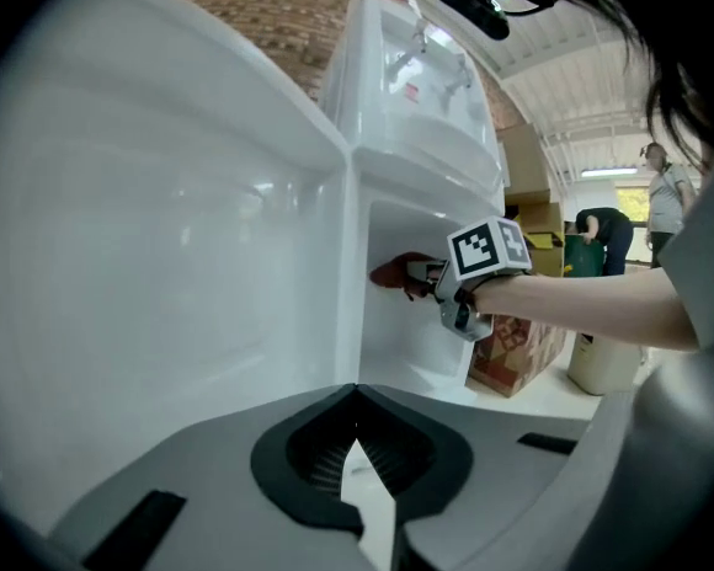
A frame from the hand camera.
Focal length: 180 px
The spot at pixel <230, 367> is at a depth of 109 millimetres.
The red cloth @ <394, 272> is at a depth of 367 millimetres.
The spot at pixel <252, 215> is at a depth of 117 millimetres.
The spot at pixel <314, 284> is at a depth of 164 millimetres.
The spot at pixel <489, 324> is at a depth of 245 millimetres.
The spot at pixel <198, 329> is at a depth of 90 millimetres.
